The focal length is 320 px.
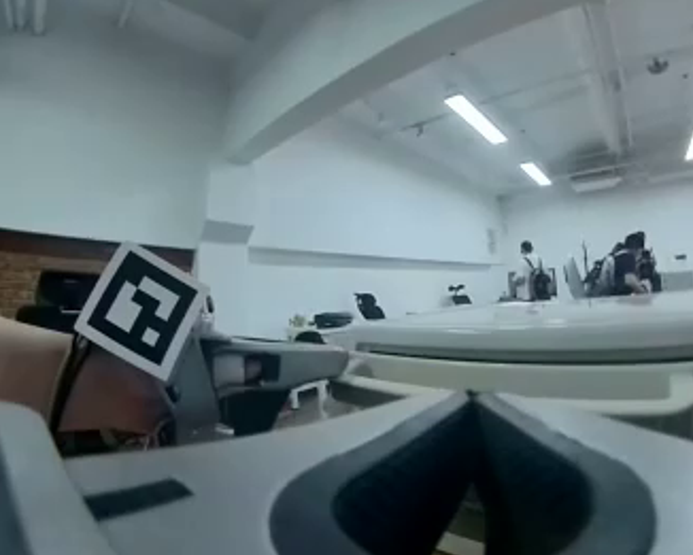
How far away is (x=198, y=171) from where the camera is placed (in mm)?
2758

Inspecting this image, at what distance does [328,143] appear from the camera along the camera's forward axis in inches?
141.26

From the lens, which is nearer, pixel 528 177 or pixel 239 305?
pixel 239 305

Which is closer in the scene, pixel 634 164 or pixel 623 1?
pixel 623 1

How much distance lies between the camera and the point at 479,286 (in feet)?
18.422

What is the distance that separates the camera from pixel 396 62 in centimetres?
131.0

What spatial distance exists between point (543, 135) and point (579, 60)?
6.145 ft

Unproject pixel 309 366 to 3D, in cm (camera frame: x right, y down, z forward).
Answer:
(-3.1, 7.0, 26.9)

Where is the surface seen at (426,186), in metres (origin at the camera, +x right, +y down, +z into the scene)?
(1.142, -1.375, 4.635)

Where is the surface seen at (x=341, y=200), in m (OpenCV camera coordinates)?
(-0.084, -0.862, 3.726)

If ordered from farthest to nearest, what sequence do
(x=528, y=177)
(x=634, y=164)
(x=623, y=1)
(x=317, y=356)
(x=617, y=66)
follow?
1. (x=528, y=177)
2. (x=634, y=164)
3. (x=617, y=66)
4. (x=623, y=1)
5. (x=317, y=356)

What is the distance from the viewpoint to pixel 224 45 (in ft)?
8.471

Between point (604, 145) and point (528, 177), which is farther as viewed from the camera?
point (528, 177)

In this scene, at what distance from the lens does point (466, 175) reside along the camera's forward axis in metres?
5.170

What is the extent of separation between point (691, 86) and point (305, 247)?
529.2 cm

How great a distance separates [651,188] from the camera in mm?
3675

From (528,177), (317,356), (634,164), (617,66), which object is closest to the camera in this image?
(317,356)

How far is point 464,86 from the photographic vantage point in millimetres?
3107

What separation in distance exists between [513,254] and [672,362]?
21.254ft

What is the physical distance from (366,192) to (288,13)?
223.6cm

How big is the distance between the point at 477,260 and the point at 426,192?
1.712 metres

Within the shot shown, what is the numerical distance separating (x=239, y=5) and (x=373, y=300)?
3053 mm

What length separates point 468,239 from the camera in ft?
17.335
